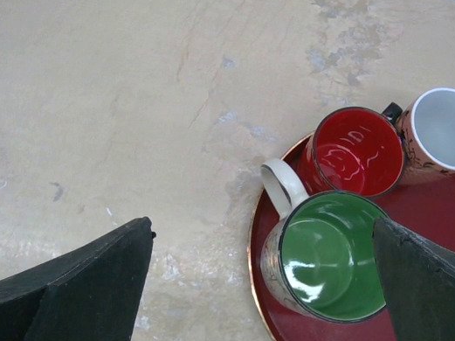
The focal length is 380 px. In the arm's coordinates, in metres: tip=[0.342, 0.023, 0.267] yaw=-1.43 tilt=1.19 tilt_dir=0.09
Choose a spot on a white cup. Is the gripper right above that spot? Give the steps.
White cup: pixel (450, 131)
Going straight down, the gripper lands at: (229, 295)
Error right in the image: about 0.213 m
Error up in the image: about 0.155 m
Image right, in the arm's axes = (cos(yaw), sin(yaw)) = (cos(-1.43), sin(-1.43)) = (0.140, -0.990)
Image up, in the arm's axes = (-sin(yaw), cos(yaw)) = (0.990, 0.140)
Move = error right * image right + error up * image up = 0.213 * (0.140, -0.990) + 0.155 * (0.990, 0.140) = (0.183, -0.189) m
Target = tip + move = (0.342, 0.023) + (0.183, -0.189) = (0.525, -0.166) m
Distance to move = sqrt(0.183^2 + (-0.189)^2) = 0.263 m
Lined up (within 0.02 m)? 0.263 >= 0.02, so no
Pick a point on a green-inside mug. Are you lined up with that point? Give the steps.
Green-inside mug: pixel (329, 258)
Going straight down, the gripper lands at: (229, 295)
Error right in the image: about 0.100 m
Error up in the image: about 0.037 m
Image right, in the arm's axes = (cos(yaw), sin(yaw)) = (cos(-1.43), sin(-1.43)) = (0.140, -0.990)
Image up, in the arm's axes = (-sin(yaw), cos(yaw)) = (0.990, 0.140)
Move = error right * image right + error up * image up = 0.100 * (0.140, -0.990) + 0.037 * (0.990, 0.140) = (0.051, -0.094) m
Target = tip + move = (0.342, 0.023) + (0.051, -0.094) = (0.393, -0.071) m
Distance to move = sqrt(0.051^2 + (-0.094)^2) = 0.107 m
Lined up (within 0.02 m)? 0.107 >= 0.02, so no
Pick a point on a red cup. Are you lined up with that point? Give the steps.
Red cup: pixel (355, 150)
Going straight down, the gripper lands at: (229, 295)
Error right in the image: about 0.130 m
Error up in the image: about 0.150 m
Image right, in the arm's axes = (cos(yaw), sin(yaw)) = (cos(-1.43), sin(-1.43)) = (0.140, -0.990)
Image up, in the arm's axes = (-sin(yaw), cos(yaw)) = (0.990, 0.140)
Move = error right * image right + error up * image up = 0.130 * (0.140, -0.990) + 0.150 * (0.990, 0.140) = (0.167, -0.108) m
Target = tip + move = (0.342, 0.023) + (0.167, -0.108) = (0.509, -0.085) m
Distance to move = sqrt(0.167^2 + (-0.108)^2) = 0.199 m
Lined up (within 0.02 m)? 0.199 >= 0.02, so no
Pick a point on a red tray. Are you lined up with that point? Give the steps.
Red tray: pixel (454, 227)
Going straight down, the gripper lands at: (229, 295)
Error right in the image: about 0.253 m
Error up in the image: about 0.076 m
Image right, in the arm's axes = (cos(yaw), sin(yaw)) = (cos(-1.43), sin(-1.43)) = (0.140, -0.990)
Image up, in the arm's axes = (-sin(yaw), cos(yaw)) = (0.990, 0.140)
Move = error right * image right + error up * image up = 0.253 * (0.140, -0.990) + 0.076 * (0.990, 0.140) = (0.111, -0.240) m
Target = tip + move = (0.342, 0.023) + (0.111, -0.240) = (0.453, -0.217) m
Distance to move = sqrt(0.111^2 + (-0.240)^2) = 0.264 m
Lined up (within 0.02 m)? 0.264 >= 0.02, so no
